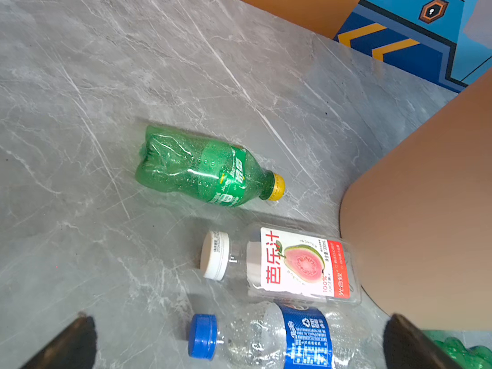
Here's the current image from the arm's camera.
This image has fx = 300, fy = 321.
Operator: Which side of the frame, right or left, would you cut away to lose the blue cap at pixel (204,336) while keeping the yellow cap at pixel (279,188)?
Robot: Left.
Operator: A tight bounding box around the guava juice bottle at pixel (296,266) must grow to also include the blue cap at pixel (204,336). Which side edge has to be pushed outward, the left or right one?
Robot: Left.
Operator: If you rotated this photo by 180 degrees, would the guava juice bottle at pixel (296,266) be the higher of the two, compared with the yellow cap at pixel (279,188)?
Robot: Yes.
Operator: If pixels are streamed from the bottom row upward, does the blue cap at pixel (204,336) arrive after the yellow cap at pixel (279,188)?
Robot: No.
